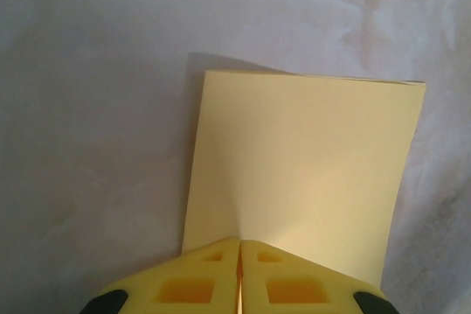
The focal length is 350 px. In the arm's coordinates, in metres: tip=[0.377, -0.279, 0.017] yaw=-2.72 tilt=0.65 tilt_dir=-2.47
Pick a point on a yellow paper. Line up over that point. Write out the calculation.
Yellow paper: pixel (301, 154)
Spot straight below the gripper: (238, 253)
Error right in the picture ≈ 0.020 m
Error up in the picture ≈ 0.025 m
Picture right, in the arm's axes = (cos(yaw), sin(yaw)) = (cos(-2.72), sin(-2.72)) = (-0.912, -0.409)
Picture up, in the arm's axes = (-sin(yaw), cos(yaw)) = (0.409, -0.912)
Move = error right × picture right + error up × picture up = 0.020 × (-0.912, -0.409) + 0.025 × (0.409, -0.912) = (-0.008, -0.031) m
Target = tip + move = (0.377, -0.279) + (-0.008, -0.031) = (0.369, -0.310) m
Length of the move = √((-0.008)² + (-0.031)²) = 0.032 m
Already lined up (within 0.02 m)? 0.032 ≥ 0.02, so no
